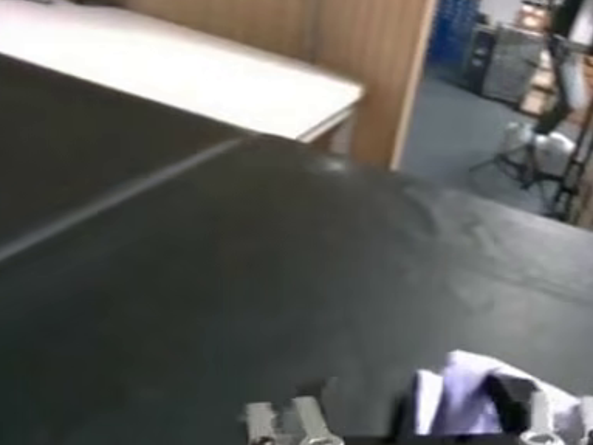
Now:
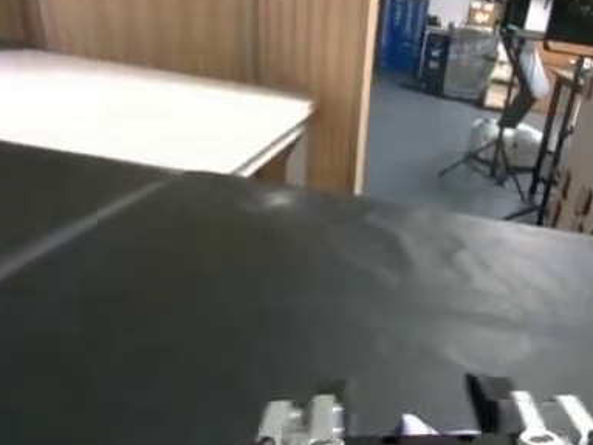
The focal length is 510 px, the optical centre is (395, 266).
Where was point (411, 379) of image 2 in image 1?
[429, 304]
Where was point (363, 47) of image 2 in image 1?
[416, 43]
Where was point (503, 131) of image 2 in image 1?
[536, 136]
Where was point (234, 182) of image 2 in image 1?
[298, 146]
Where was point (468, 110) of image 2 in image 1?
[504, 112]
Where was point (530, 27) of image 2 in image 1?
[575, 38]
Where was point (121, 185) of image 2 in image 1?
[205, 138]
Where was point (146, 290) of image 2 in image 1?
[238, 217]
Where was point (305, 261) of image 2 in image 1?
[355, 215]
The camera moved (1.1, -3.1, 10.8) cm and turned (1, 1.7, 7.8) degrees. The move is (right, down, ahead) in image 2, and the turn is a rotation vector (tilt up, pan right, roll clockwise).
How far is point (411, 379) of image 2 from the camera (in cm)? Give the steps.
Same point in image 1: (429, 304)
Lens distortion: small
Without the rotation = (429, 304) rotated by (-1, -1.7, -7.8) degrees = (419, 309)
Shift in y = 309 - 379 = -70 px
Pixels from centre = 309 - 266 = 43 px
Depth = (focal length * move down - pixels from centre * move ahead) / shift = (510 * (-3.1) - 43 * 10.8) / (-70) = (-1581 - 464.4) / (-70) = -2045.4 / (-70) = 29.2 cm
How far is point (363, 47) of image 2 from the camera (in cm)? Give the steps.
Same point in image 1: (416, 43)
Lens distortion: small
Without the rotation = (416, 43) rotated by (-1, -1.7, -7.8) degrees = (371, 54)
Shift in x = 371 - 363 = 8 px, too small to triangulate
Estimated depth: about 92.9 cm
